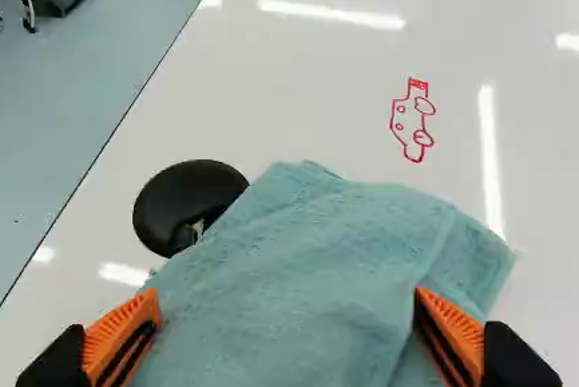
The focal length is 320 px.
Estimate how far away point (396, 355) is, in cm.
14.7
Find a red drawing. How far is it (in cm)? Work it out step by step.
Location: (415, 121)
Edge pixels: (389, 120), (425, 121)
Span in the image = sqrt((425 - 389)^2 + (121 - 120)^2) = 36 px
Physical span ≈ 3.2 cm
Depth = focal length * physical span / span in the image = 320 * 3.2 / 36 = 28.4 cm
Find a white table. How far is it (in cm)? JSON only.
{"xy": [309, 79], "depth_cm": 31.0}
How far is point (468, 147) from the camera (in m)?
0.267
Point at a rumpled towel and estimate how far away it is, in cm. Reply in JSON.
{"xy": [290, 362], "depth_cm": 14.0}
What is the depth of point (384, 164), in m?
0.258
